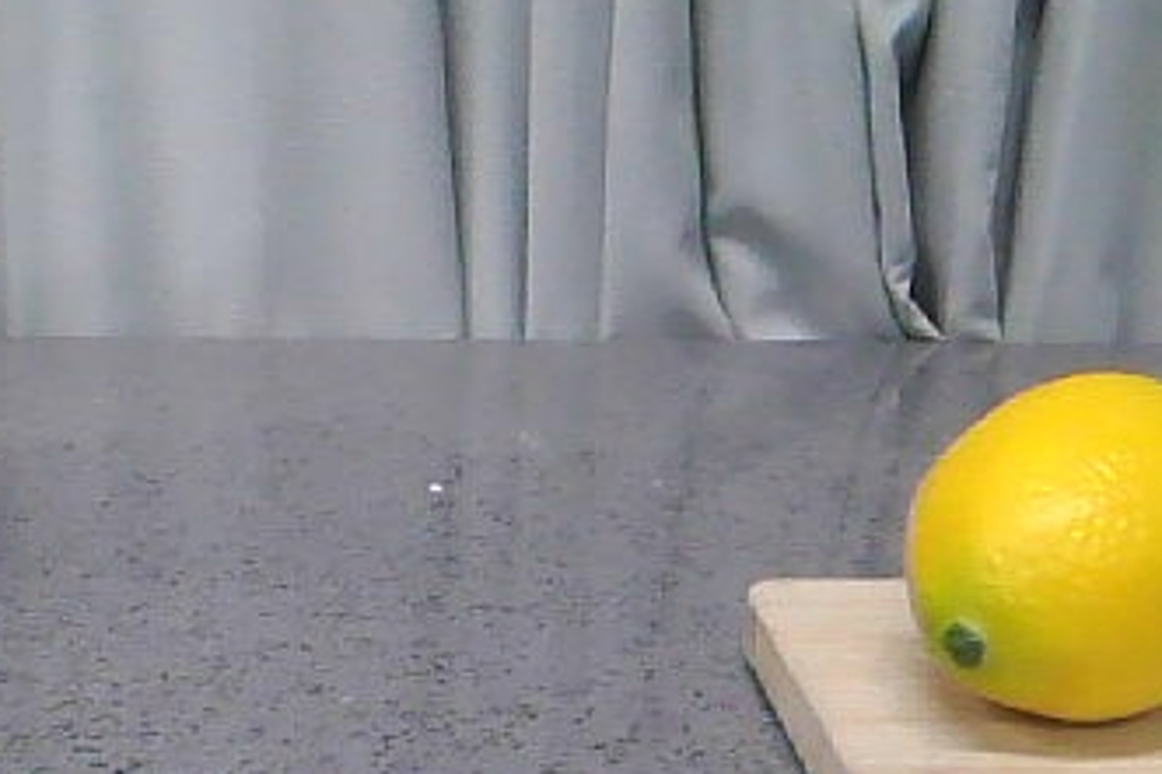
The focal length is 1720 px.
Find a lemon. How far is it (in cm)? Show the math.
Position in the image: (1097, 527)
Edges: (1095, 372), (1095, 719)
Span in the image = 719 - 372 = 347 px
Real span ≈ 7.2 cm
Depth = focal length · real span / span in the image = 1720 · 7.2 / 347 = 35.7 cm
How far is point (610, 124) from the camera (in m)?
0.711
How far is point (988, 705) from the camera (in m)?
0.362
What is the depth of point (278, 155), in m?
0.721
